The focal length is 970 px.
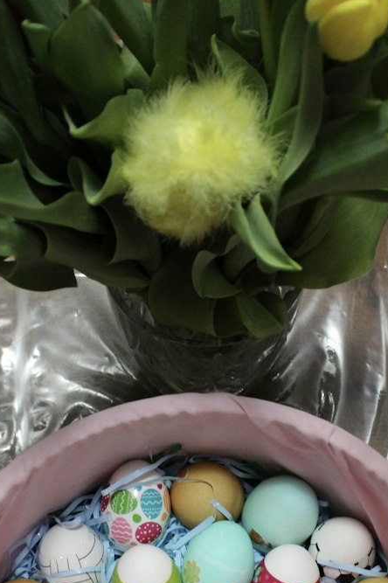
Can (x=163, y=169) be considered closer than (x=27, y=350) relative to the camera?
Yes

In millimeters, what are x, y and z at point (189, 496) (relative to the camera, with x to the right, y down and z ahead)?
(-3, 138, 645)

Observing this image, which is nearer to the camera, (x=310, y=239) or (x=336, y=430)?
(x=310, y=239)

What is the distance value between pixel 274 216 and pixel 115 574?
1.03 feet

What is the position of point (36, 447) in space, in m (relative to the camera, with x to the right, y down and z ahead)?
(-0.10, 0.09, 0.58)

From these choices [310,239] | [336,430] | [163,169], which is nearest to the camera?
[163,169]

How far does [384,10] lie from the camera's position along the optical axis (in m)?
0.36

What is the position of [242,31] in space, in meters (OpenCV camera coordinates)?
(0.02, -0.12, 0.47)

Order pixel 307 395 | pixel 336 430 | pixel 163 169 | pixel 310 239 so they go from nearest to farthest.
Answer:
pixel 163 169
pixel 310 239
pixel 336 430
pixel 307 395

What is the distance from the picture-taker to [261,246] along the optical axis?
15.4 inches

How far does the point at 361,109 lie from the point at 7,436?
0.41m

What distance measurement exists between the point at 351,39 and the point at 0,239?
0.57ft

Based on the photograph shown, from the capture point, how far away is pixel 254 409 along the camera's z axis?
0.59 meters

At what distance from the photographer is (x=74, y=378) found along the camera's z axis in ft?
2.37

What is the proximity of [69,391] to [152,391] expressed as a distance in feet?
0.21

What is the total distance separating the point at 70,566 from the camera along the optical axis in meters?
0.62

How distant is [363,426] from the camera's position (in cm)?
70

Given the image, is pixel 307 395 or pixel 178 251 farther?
pixel 307 395

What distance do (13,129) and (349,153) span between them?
14 centimetres

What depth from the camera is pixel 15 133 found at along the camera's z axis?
0.43 meters

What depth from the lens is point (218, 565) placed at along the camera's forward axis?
2.01 feet

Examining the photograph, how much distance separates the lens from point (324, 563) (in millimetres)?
632

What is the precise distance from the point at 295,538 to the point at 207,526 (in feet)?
0.20
